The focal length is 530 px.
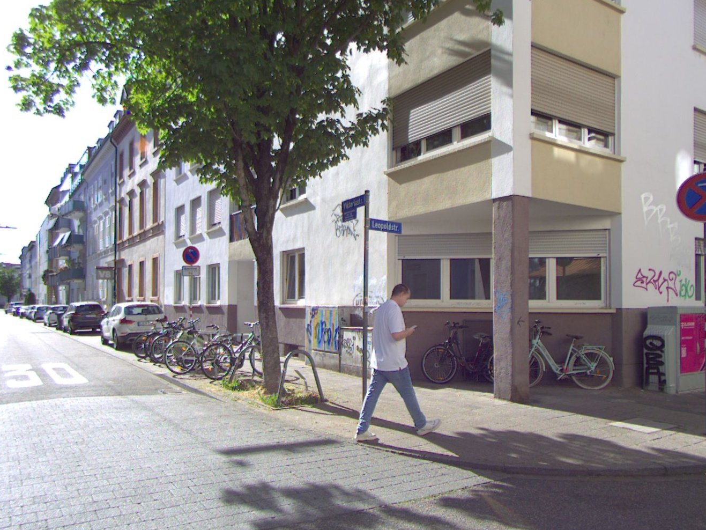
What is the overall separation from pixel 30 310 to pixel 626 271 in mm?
55314

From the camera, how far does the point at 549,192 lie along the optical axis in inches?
357

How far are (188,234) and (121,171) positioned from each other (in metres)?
13.6

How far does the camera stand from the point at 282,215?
560 inches

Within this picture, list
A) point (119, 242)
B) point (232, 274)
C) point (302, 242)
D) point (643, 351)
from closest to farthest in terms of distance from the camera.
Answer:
1. point (643, 351)
2. point (302, 242)
3. point (232, 274)
4. point (119, 242)

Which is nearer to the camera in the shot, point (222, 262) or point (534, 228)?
point (534, 228)

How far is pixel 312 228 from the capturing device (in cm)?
1300

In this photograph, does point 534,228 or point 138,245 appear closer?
point 534,228

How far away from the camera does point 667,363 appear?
986 cm

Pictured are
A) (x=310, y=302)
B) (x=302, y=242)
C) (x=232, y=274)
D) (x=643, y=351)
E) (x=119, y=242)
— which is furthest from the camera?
(x=119, y=242)

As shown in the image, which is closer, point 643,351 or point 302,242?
point 643,351

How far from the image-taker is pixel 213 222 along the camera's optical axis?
1825cm

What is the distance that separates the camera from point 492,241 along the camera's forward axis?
8.66 m

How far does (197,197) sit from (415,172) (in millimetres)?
12220

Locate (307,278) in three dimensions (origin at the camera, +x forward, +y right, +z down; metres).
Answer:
(13.16, -1.16, 0.32)

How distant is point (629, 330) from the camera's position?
33.9 ft

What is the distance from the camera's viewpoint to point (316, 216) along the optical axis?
12.9 m

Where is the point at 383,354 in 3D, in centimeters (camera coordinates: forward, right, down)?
(598, 33, 98)

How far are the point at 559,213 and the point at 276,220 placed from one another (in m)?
7.20

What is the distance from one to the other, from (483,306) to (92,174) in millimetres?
37661

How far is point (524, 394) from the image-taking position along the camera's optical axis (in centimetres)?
852

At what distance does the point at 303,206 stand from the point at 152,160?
17.6 feet

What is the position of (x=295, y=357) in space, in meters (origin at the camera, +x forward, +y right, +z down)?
(13.11, -1.48, 2.24)
